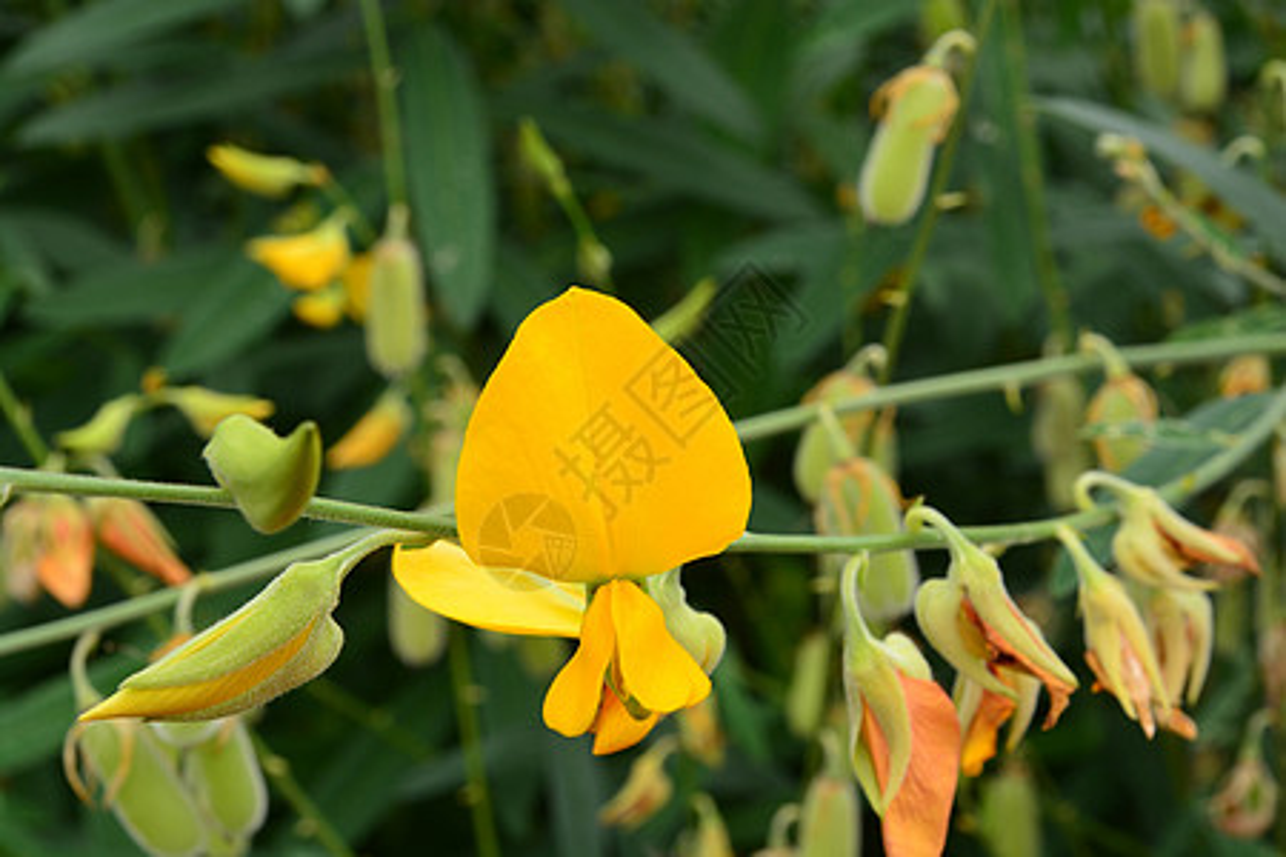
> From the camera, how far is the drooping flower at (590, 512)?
21.0 cm.
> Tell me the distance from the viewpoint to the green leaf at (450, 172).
48.5 cm.
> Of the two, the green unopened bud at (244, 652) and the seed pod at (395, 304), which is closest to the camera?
The green unopened bud.
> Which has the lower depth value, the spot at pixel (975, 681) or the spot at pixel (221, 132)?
The spot at pixel (975, 681).
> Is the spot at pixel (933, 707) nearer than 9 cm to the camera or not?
Nope.
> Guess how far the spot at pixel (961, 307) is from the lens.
50.3 cm.
